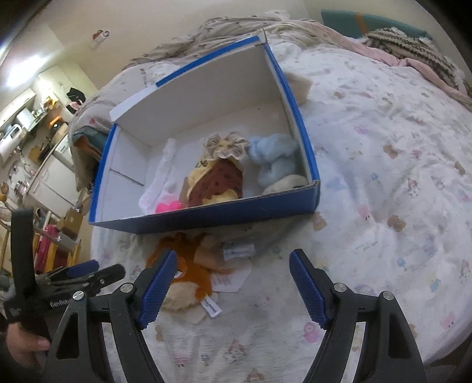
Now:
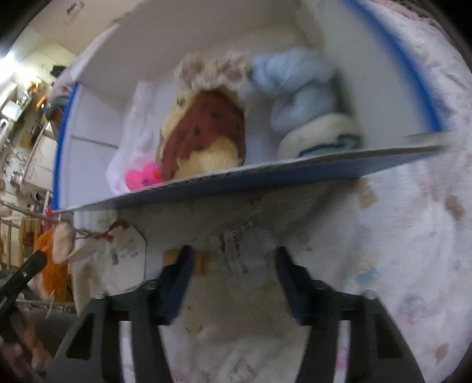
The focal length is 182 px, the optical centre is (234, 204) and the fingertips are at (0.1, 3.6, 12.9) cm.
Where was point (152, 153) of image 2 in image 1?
[175, 193]
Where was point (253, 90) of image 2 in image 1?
[248, 160]
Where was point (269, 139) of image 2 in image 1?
[256, 190]
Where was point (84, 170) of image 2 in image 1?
[117, 197]
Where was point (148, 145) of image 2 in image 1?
[172, 187]
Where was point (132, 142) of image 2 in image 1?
[161, 184]
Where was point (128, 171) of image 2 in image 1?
[159, 204]
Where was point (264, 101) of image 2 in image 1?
[254, 167]
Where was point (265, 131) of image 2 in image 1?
[254, 186]
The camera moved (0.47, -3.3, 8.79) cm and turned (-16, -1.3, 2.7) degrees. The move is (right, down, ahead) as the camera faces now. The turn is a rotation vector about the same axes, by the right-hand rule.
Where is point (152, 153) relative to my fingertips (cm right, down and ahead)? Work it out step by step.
Same point in image 1: (175, 193)
Lens distortion: too large to triangulate
Estimated depth ≈ 21.0 cm
Right of the camera ≈ -10.6 cm
Down from the camera ≈ -6.5 cm
Offset = (right, down, depth) - fingertips = (-10.6, -6.5, 21.0) - (0.1, 3.6, 12.9) = (-10.7, -10.1, 8.1) cm
If I closed now, would that point be between the fingertips? no
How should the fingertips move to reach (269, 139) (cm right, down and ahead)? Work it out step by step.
Same point in image 1: (256, 190)
Lens distortion: small
Corrected for the turn = (256, 190) rotated by (16, 1.3, -2.7) degrees = (260, 135)
Disparity in x = 260 - 269 = -9 px, too small to triangulate
Estimated depth ≈ 14.8 cm
Right of the camera ≈ 3.0 cm
Down from the camera ≈ -5.6 cm
Offset = (right, down, depth) - fingertips = (3.0, -5.6, 14.8) - (0.1, 3.6, 12.9) = (2.9, -9.2, 1.9) cm
If I closed now, would that point be between the fingertips? no
